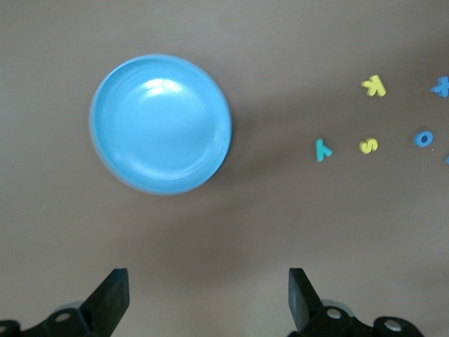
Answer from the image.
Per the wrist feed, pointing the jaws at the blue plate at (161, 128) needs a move up.
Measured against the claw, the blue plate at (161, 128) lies left.
